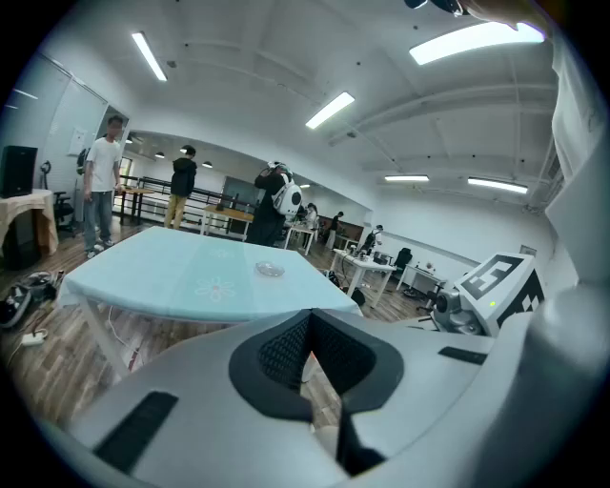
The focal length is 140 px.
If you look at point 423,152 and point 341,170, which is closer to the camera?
point 423,152

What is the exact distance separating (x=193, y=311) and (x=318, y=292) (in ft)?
1.784

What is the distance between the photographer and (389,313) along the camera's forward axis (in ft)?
7.300

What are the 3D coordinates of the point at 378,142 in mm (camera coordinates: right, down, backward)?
(1802, -2477, -2942)

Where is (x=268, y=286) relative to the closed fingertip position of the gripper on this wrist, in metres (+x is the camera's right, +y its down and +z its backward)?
(-0.176, 0.144, -0.500)

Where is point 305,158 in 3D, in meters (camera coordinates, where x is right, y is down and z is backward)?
(-0.026, -2.271, -3.604)

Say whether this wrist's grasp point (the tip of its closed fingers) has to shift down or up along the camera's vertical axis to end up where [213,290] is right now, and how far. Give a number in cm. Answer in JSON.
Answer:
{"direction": "down", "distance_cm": 12.0}

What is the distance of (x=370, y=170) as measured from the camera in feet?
13.902

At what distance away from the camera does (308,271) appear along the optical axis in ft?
3.108

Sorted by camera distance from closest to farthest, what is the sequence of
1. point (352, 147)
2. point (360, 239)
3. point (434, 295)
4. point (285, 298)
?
point (285, 298), point (434, 295), point (352, 147), point (360, 239)

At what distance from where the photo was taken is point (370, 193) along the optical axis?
5021 mm

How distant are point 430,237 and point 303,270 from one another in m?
4.604

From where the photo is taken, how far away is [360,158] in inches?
160.92

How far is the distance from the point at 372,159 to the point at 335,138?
4.447ft

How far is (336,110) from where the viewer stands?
5.620 feet

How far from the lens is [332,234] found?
5.267 meters

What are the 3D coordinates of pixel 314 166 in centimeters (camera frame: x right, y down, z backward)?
(21.5, -213.6, -378.6)

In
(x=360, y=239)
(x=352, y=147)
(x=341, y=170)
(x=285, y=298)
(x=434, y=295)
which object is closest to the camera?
(x=285, y=298)

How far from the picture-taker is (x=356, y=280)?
1.751 meters

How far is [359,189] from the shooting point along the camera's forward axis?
4.751 metres

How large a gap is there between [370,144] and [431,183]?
2.217 m

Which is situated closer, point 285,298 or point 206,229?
point 285,298

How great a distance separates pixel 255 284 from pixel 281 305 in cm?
15.9

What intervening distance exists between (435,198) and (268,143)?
16.603 feet

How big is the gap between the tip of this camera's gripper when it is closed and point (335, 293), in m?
0.689

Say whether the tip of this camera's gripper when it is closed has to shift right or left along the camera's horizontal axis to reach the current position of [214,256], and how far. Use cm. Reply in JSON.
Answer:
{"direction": "left", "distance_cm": 49.4}

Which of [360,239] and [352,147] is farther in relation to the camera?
[360,239]
